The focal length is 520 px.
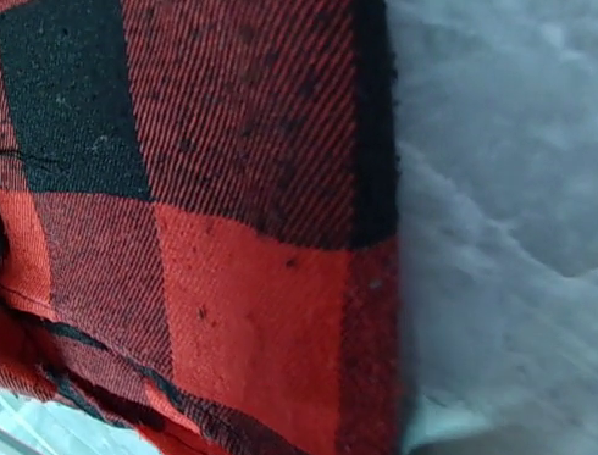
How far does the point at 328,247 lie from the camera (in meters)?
0.07

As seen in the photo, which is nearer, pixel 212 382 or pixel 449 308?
pixel 449 308

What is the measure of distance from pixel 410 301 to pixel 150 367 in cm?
5.8

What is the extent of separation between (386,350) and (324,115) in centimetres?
3.7

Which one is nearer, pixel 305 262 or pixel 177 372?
pixel 305 262

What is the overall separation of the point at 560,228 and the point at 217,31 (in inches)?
1.96

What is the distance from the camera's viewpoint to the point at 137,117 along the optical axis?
0.244ft

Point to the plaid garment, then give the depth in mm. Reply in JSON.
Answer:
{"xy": [148, 123], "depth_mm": 74}

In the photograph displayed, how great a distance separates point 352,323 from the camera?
73mm

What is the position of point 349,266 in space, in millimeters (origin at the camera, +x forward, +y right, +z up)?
(69, 7, -5)

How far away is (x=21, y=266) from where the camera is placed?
0.361ft

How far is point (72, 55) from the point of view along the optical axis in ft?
0.24

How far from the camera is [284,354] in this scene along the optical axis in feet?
0.26

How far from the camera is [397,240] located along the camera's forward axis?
0.07 metres

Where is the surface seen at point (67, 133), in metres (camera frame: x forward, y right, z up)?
(0.083, -0.040, 0.017)

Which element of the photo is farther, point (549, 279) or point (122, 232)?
point (122, 232)

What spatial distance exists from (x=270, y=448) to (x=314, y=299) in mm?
35

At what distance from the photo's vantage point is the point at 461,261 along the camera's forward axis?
67mm
